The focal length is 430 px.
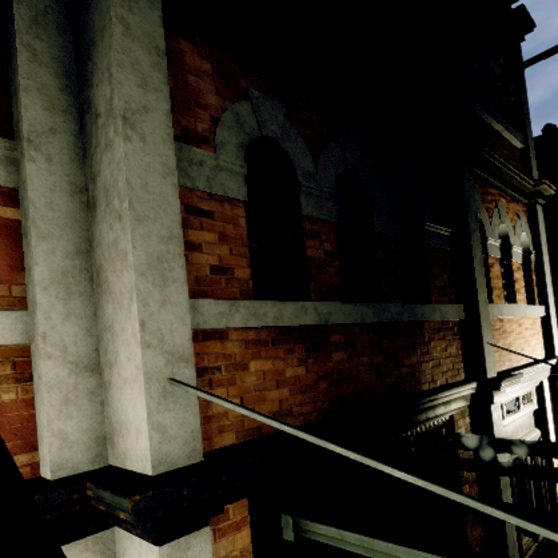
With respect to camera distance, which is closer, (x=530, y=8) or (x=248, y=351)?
(x=248, y=351)

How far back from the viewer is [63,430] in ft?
6.75

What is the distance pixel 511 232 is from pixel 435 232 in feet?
7.81

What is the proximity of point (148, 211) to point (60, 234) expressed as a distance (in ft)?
1.72

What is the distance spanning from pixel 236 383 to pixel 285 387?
41cm

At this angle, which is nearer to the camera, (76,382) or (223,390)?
(76,382)

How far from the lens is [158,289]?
211 centimetres

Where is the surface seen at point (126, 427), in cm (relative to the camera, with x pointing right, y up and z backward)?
(-77, -75, -206)

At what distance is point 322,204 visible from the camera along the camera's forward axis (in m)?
3.44

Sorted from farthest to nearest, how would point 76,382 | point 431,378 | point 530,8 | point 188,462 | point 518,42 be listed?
1. point 530,8
2. point 518,42
3. point 431,378
4. point 76,382
5. point 188,462

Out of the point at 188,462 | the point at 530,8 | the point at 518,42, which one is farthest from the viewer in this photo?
the point at 530,8

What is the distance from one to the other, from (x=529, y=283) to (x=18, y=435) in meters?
7.38

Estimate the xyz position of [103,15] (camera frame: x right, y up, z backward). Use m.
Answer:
(-0.88, 1.29, -2.33)

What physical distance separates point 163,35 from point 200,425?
2.11m

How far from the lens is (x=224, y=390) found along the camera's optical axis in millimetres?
2447

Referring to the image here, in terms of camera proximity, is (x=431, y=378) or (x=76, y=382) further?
(x=431, y=378)

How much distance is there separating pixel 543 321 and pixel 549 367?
923 millimetres

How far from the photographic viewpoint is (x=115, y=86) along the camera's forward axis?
2216 millimetres

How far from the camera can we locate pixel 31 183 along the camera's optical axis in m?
2.24

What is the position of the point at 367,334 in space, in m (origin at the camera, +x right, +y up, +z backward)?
(0.75, -0.49, -3.59)

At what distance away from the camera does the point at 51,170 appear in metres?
2.33

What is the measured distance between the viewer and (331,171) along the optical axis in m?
3.61

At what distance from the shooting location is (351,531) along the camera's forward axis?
2174 mm
